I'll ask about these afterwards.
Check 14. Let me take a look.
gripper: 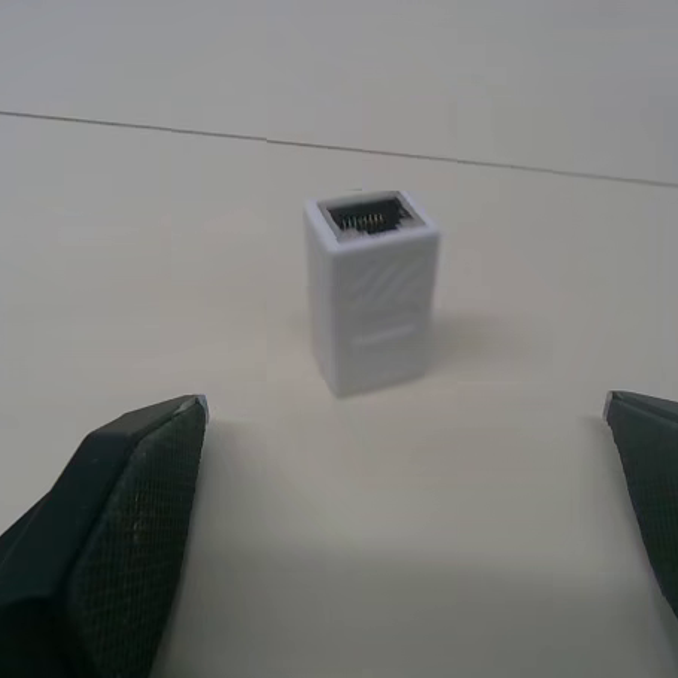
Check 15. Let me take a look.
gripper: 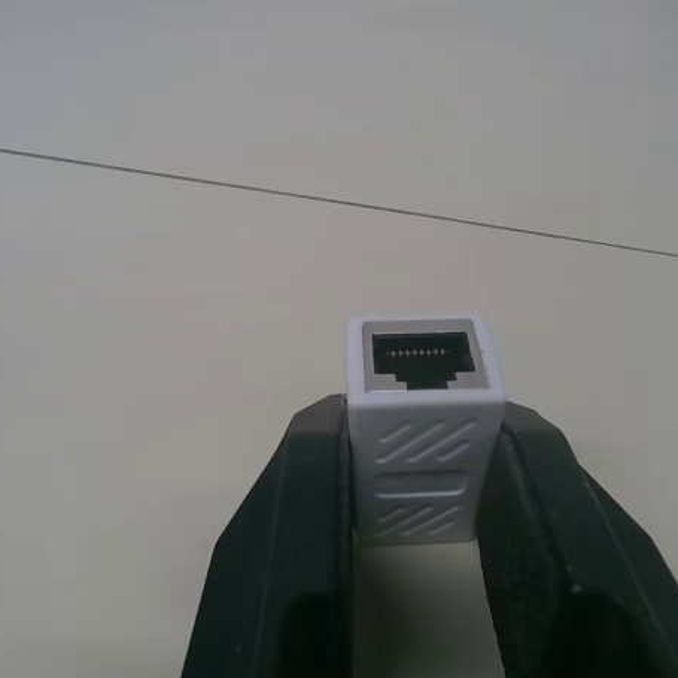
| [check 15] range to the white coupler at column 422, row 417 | 3.1 inches |
